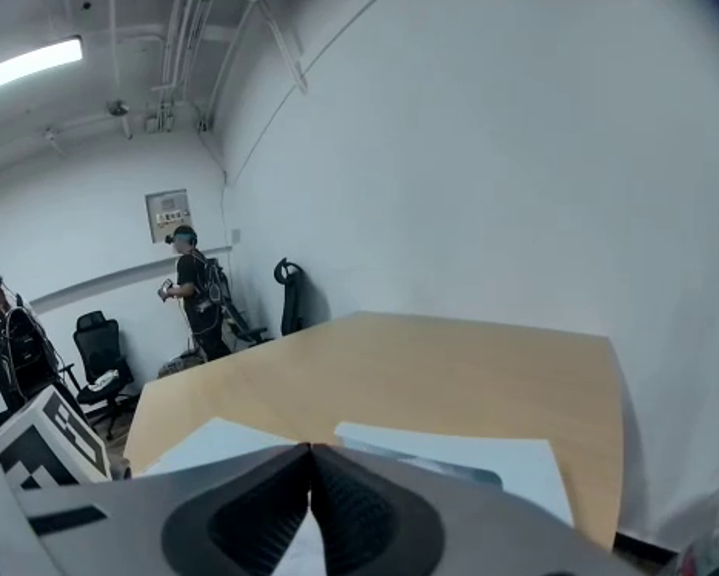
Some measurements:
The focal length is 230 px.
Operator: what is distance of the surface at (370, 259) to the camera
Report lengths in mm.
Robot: 1139 millimeters.
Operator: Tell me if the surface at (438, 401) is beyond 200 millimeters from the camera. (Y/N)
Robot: Y.
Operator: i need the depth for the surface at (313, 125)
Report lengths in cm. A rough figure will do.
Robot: 121 centimeters.
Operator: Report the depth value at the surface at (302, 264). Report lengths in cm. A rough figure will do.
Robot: 159 centimeters.
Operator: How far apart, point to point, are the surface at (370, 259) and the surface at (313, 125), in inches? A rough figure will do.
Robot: 33 inches.
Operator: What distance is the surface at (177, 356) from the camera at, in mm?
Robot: 2148 millimeters.
